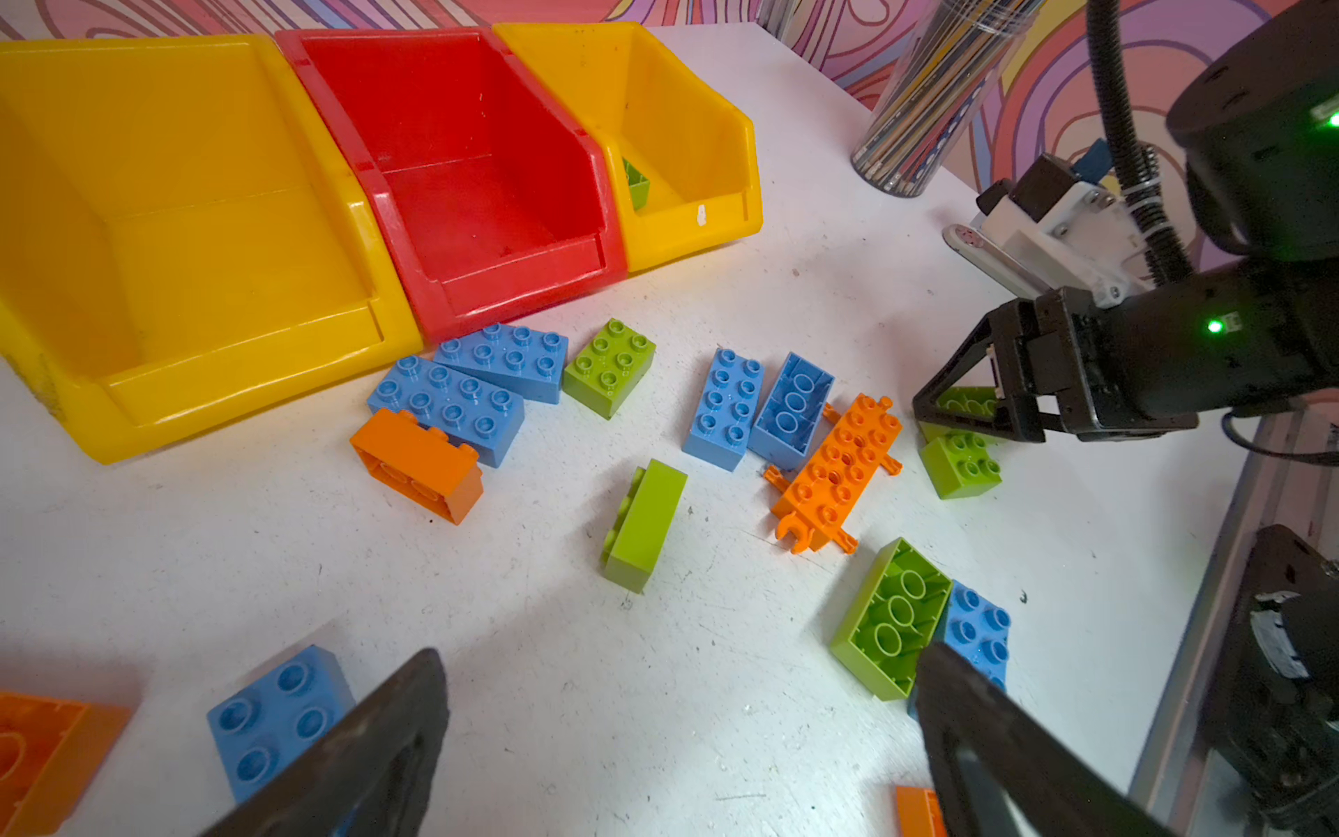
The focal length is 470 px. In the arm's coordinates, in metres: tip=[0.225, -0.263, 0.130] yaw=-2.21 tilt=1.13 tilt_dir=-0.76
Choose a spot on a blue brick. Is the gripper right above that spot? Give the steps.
Blue brick: at (509, 356)
Spot straight below the gripper: (599, 729)
Error right in the picture: about -0.064 m
Error up in the picture: about 0.153 m
Picture right, in the arm's axes = (cos(yaw), sin(yaw)) = (cos(-2.21), sin(-2.21)) = (-0.597, -0.803)
Picture up, in the arm's axes = (-sin(yaw), cos(yaw)) = (0.803, -0.597)
Move = error right * picture right + error up * picture up = -0.064 * (-0.597, -0.803) + 0.153 * (0.803, -0.597) = (0.161, -0.040) m
Goal = tip + move = (0.225, -0.263) + (0.161, -0.040) = (0.386, -0.303) m
Length of the move = sqrt(0.161^2 + (-0.040)^2) = 0.166 m
Lined up (within 0.02 m)? 0.166 >= 0.02, so no
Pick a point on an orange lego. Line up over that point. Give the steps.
Orange lego: at (816, 503)
Spot straight below the gripper: (599, 729)
Error right in the picture: about 0.102 m
Error up in the picture: about 0.093 m
Picture right, in the arm's axes = (cos(yaw), sin(yaw)) = (cos(-2.21), sin(-2.21)) = (-0.597, -0.803)
Picture up, in the arm's axes = (-sin(yaw), cos(yaw)) = (0.803, -0.597)
Move = error right * picture right + error up * picture up = 0.102 * (-0.597, -0.803) + 0.093 * (0.803, -0.597) = (0.014, -0.137) m
Goal = tip + move = (0.225, -0.263) + (0.014, -0.137) = (0.239, -0.400) m
Length of the move = sqrt(0.014^2 + (-0.137)^2) = 0.138 m
Lined up to begin with (within 0.02 m)? 0.138 >= 0.02, so no
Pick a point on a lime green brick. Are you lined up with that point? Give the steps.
Lime green brick: at (886, 632)
Spot straight below the gripper: (599, 729)
Error right in the picture: about 0.128 m
Error up in the picture: about 0.036 m
Picture right, in the arm's axes = (cos(yaw), sin(yaw)) = (cos(-2.21), sin(-2.21)) = (-0.597, -0.803)
Picture up, in the arm's axes = (-sin(yaw), cos(yaw)) = (0.803, -0.597)
Move = error right * picture right + error up * picture up = 0.128 * (-0.597, -0.803) + 0.036 * (0.803, -0.597) = (-0.048, -0.124) m
Goal = tip + move = (0.225, -0.263) + (-0.048, -0.124) = (0.177, -0.387) m
Length of the move = sqrt((-0.048)^2 + (-0.124)^2) = 0.133 m
Lined up (within 0.02 m)? 0.133 >= 0.02, so no
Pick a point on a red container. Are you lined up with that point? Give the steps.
Red container: at (481, 172)
Spot straight below the gripper: (599, 729)
Error right in the picture: about -0.118 m
Error up in the picture: about 0.326 m
Picture right, in the arm's axes = (cos(yaw), sin(yaw)) = (cos(-2.21), sin(-2.21)) = (-0.597, -0.803)
Picture up, in the arm's axes = (-sin(yaw), cos(yaw)) = (0.803, -0.597)
Move = error right * picture right + error up * picture up = -0.118 * (-0.597, -0.803) + 0.326 * (0.803, -0.597) = (0.332, -0.100) m
Goal = tip + move = (0.225, -0.263) + (0.332, -0.100) = (0.557, -0.363) m
Length of the move = sqrt(0.332^2 + (-0.100)^2) = 0.347 m
Lined up (within 0.02 m)? 0.347 >= 0.02, so no
